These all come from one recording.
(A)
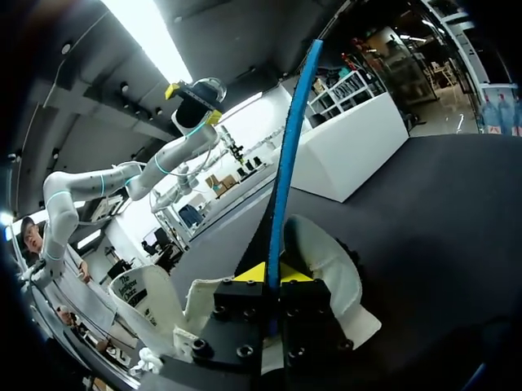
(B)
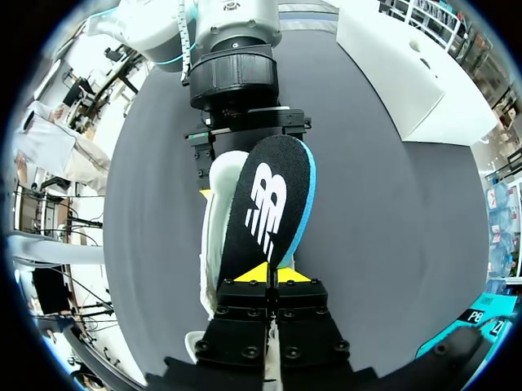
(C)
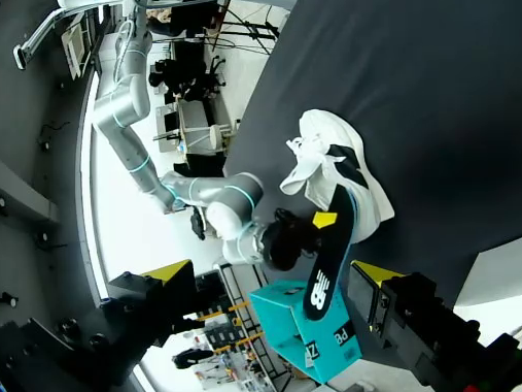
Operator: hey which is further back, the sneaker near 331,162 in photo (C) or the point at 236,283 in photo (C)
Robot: The point at 236,283 in photo (C)
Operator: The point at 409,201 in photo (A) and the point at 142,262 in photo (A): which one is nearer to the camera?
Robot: The point at 409,201 in photo (A)
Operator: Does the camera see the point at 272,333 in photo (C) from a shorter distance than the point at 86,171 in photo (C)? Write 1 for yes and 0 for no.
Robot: 1
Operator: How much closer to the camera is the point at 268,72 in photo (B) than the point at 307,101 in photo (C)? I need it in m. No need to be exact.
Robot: 0.40 metres
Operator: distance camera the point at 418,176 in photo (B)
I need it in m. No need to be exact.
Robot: 0.21 metres
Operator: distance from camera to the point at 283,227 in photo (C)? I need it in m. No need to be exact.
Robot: 0.42 metres
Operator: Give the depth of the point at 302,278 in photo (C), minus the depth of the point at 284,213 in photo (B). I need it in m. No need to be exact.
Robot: 0.63 metres
